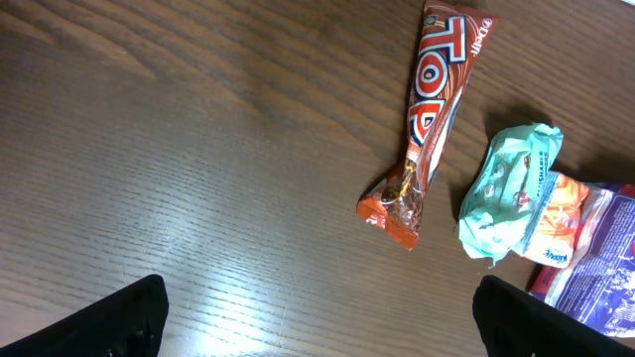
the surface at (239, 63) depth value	22 centimetres
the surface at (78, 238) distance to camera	23 centimetres
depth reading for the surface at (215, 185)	24 centimetres
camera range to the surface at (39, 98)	20 centimetres
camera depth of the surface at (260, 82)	23 centimetres
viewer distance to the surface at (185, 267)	24 centimetres
